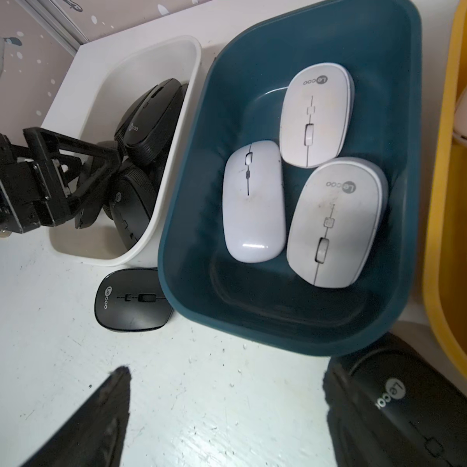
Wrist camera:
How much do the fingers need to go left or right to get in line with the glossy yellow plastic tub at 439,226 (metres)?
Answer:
right: 0.102
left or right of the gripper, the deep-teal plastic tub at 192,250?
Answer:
left
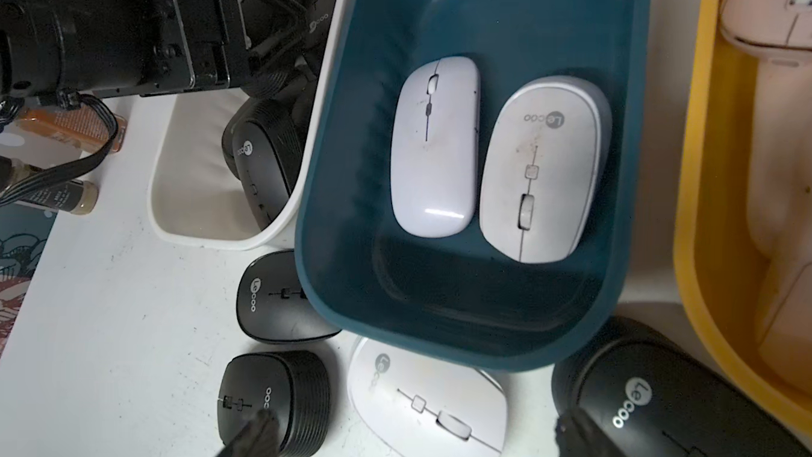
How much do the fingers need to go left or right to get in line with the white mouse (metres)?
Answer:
right: 0.012
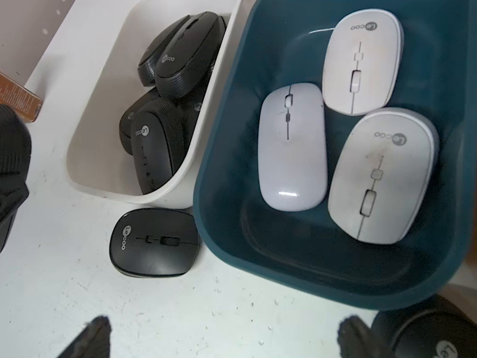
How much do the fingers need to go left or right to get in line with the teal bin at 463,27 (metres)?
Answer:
right: 0.152
